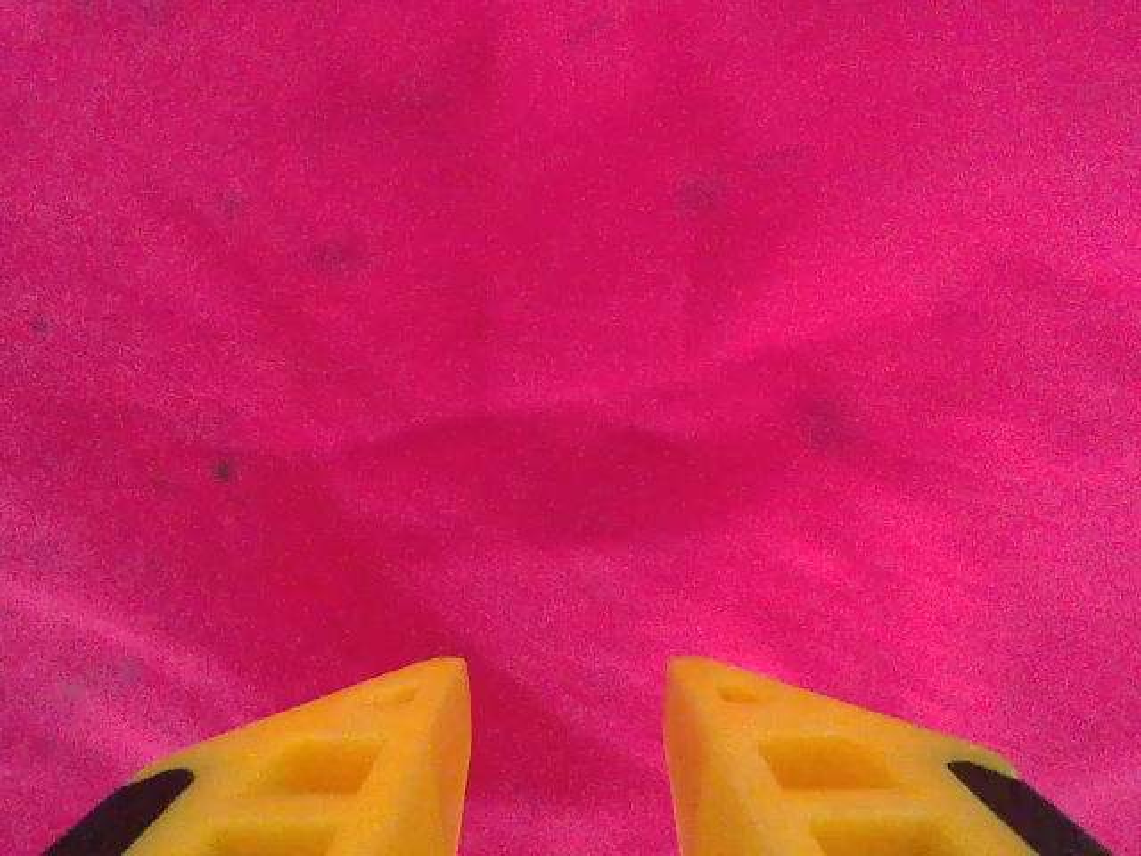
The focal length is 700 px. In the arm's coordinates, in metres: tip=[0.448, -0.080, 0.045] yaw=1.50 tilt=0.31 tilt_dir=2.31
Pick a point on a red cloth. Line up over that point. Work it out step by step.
Red cloth: pixel (573, 346)
Spot straight below the gripper: (538, 624)
Gap right in the image ≈ 0.005 m
Gap up in the image ≈ 0.044 m
Image right, in the arm's axes = (cos(yaw), sin(yaw)) = (cos(1.50), sin(1.50)) = (0.071, 0.997)
Image up, in the arm's axes = (-sin(yaw), cos(yaw)) = (-0.997, 0.071)
Move = gap right × image right + gap up × image up = 0.005 × (0.071, 0.997) + 0.044 × (-0.997, 0.071) = (-0.044, 0.008) m
Target = tip + move = (0.448, -0.080) + (-0.044, 0.008) = (0.404, -0.072) m
Distance to move = √((-0.044)² + 0.008²) = 0.045 m
Lined up to begin with (within 0.02 m)? 0.045 ≥ 0.02, so no
